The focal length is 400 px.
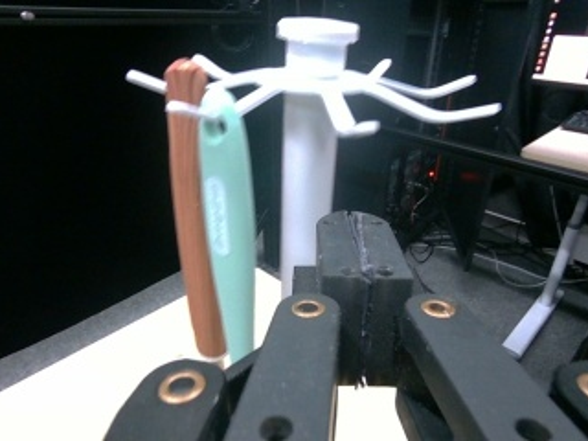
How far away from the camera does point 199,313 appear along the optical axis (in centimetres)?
16.0

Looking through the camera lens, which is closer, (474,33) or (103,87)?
(103,87)

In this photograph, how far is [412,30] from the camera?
1.845 metres

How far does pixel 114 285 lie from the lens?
1.466 m

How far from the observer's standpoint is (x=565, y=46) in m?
1.251

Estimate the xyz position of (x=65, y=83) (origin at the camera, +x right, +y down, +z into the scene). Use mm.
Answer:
(-628, -377, 1121)

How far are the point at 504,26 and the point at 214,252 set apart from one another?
68.19 inches

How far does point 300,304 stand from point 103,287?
5.040ft

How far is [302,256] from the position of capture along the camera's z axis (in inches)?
6.05

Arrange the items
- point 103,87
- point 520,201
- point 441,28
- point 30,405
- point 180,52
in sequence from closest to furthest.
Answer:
point 30,405 < point 103,87 < point 180,52 < point 441,28 < point 520,201

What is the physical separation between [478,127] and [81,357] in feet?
5.107

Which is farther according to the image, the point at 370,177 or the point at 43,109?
the point at 370,177

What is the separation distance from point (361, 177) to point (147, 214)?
0.857 m

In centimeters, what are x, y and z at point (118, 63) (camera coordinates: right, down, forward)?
(-51.7, -46.5, 119.8)

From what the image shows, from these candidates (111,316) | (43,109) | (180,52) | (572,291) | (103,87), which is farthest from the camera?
(572,291)

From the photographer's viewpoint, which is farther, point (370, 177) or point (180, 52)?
point (370, 177)

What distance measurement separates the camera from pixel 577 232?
1363 millimetres

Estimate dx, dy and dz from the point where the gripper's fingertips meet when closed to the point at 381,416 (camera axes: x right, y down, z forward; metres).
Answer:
(0.092, 0.230, 0.368)

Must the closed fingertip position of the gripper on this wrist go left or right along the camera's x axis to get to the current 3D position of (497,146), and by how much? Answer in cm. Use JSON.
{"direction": "right", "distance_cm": 73.3}

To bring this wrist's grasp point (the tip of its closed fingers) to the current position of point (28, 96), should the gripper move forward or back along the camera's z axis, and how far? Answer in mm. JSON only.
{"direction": "forward", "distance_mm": 960}

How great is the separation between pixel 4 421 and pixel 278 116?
1228 millimetres

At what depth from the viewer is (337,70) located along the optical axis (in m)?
0.122

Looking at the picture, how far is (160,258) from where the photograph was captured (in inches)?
61.69

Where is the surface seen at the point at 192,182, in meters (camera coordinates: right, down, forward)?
(-0.033, -0.012, 0.133)

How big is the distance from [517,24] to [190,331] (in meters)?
1.480

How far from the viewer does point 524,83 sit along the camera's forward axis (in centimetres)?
162.8

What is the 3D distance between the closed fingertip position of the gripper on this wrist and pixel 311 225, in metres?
0.037
